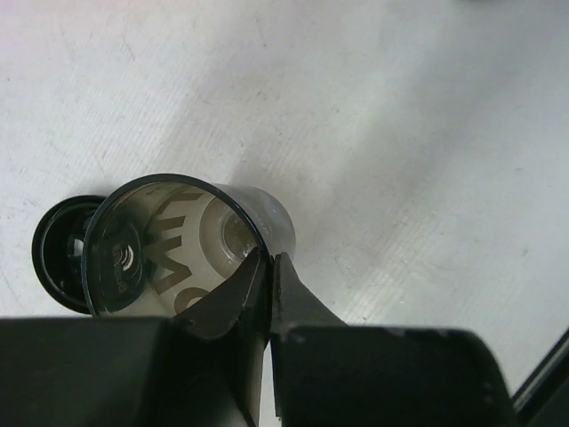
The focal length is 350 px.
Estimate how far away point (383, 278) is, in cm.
25.5
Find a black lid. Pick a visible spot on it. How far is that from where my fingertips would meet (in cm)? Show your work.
Where the fingertips would meet: at (270, 257), depth ≈ 14.9 cm
Black lid: at (60, 231), depth ≈ 25.8 cm
Ahead = object depth - fingertip depth = 25.8 - 14.9 = 10.9 cm
Right of the fingertips ≈ -16.1 cm
Down from the fingertips ≈ -0.7 cm
Straight-line distance = √(ahead² + right² + down²) = √(10.9² + (-16.1)² + (-0.7)²) = 19.5 cm
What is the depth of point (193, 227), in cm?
20.0
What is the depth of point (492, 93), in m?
0.233
